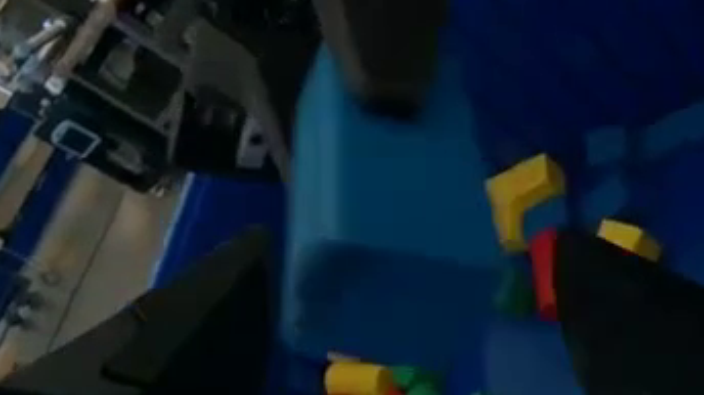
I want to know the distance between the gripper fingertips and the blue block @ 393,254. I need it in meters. 0.009 m
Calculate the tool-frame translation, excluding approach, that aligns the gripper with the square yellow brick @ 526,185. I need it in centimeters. Right by 11.3 cm; down by 15.2 cm
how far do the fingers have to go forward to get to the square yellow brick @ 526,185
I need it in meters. 0.370 m
